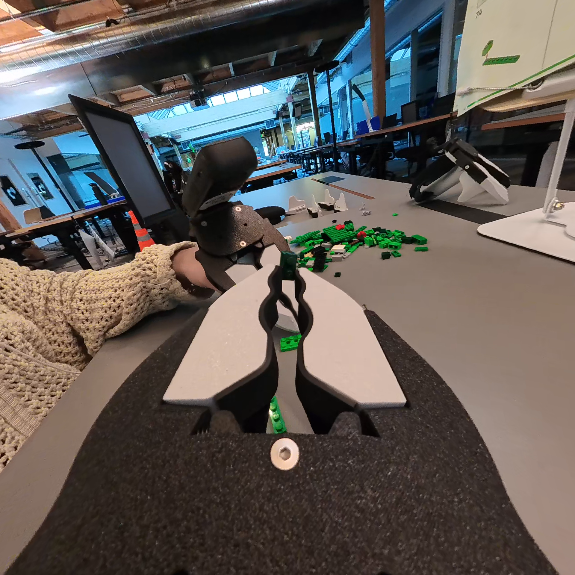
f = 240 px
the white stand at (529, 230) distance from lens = 31.8 centimeters
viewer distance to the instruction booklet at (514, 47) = 25.8 centimeters
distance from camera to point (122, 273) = 31.5 centimeters
